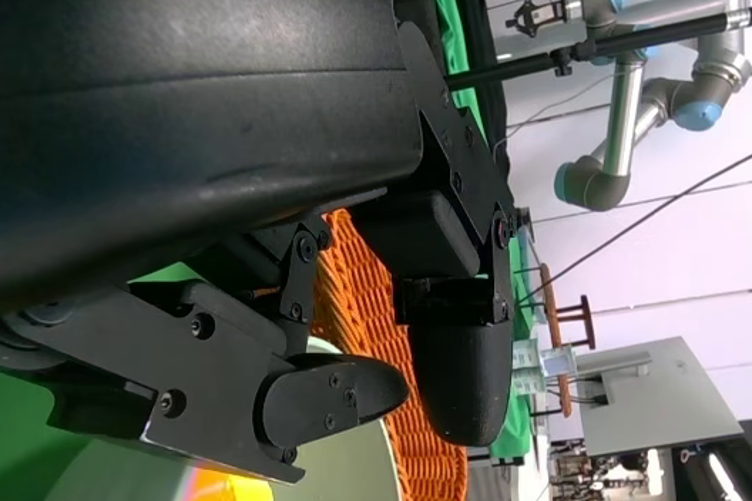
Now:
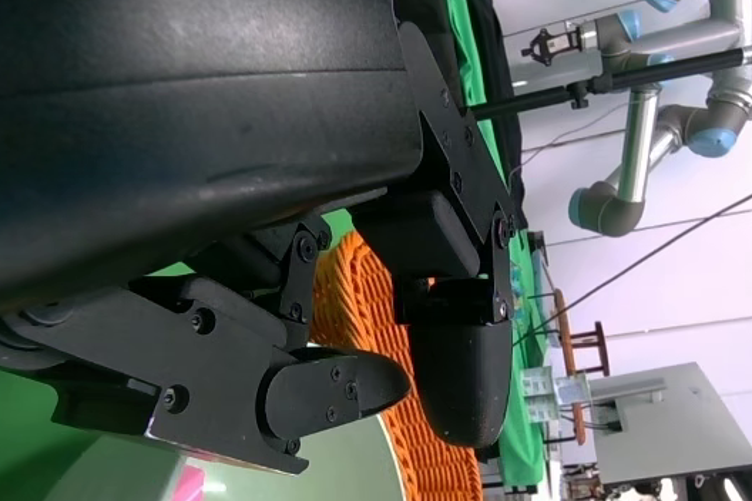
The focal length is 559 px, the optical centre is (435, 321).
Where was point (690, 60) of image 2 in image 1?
[674, 25]
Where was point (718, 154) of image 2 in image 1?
[703, 127]
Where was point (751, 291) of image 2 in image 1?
[735, 265]
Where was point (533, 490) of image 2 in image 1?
[520, 461]
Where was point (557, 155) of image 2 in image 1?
[542, 130]
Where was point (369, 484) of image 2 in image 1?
[348, 438]
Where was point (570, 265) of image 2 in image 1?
[556, 241]
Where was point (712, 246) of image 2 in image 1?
[697, 221]
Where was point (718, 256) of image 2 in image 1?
[703, 231]
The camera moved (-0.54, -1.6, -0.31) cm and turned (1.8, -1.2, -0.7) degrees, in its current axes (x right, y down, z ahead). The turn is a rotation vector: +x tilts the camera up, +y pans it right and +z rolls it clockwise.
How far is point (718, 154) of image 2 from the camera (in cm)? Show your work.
Match in image 1: (703, 127)
Lens distortion: small
Corrected for the turn = (703, 127) rotated by (-1.8, 1.2, 0.7) degrees = (717, 148)
Parallax in y = 148 - 154 = -6 px, too small to triangulate
Depth ~ 154.5 cm
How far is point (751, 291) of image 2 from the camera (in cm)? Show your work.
Match in image 1: (735, 265)
Lens distortion: small
Corrected for the turn = (735, 265) rotated by (-1.8, 1.2, 0.7) degrees = (750, 286)
Parallax in y = 286 - 291 = -5 px, too small to triangulate
Depth ~ 191.7 cm
